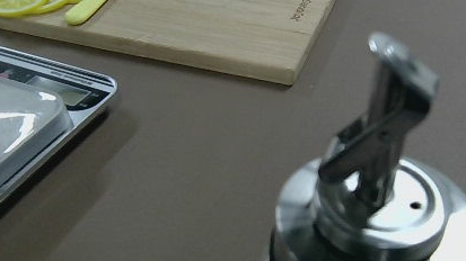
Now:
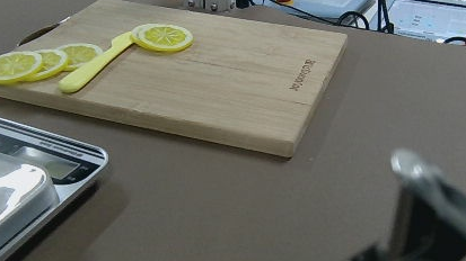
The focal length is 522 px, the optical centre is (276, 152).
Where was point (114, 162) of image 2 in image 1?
[122, 90]
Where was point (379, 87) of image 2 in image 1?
[379, 16]
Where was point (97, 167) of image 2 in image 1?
[107, 94]
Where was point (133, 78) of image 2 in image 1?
[137, 9]
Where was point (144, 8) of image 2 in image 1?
out of view
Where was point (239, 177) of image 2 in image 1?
[242, 103]
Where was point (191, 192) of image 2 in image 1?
[197, 118]
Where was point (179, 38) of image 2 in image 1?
out of view
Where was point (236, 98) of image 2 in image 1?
[238, 28]
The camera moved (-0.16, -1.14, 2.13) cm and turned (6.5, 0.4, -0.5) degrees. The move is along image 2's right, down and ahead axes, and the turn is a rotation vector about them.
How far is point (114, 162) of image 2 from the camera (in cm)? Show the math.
In image 1: (122, 90)
Lens distortion: small
With the camera's turn undone = (122, 90) rotated by (-6.5, -0.4, 0.5) degrees = (119, 148)
Parallax in y = 148 - 162 = -14 px
Pixels from centre = 148 - 152 = -4 px
Depth = (focal length * move down - pixels from centre * move ahead) / parallax = (522 * (-1.14) - (-4) * 2.13) / (-14) = (-595.08 - (-8.52)) / (-14) = -586.56 / (-14) = 41.9 cm
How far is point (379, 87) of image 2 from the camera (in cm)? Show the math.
In image 1: (379, 16)
Lens distortion: small
With the camera's turn undone = (379, 16) rotated by (-6.5, -0.4, 0.5) degrees = (374, 79)
Parallax in y = 79 - 87 = -8 px, too small to triangulate
Depth by eye: about 54.3 cm
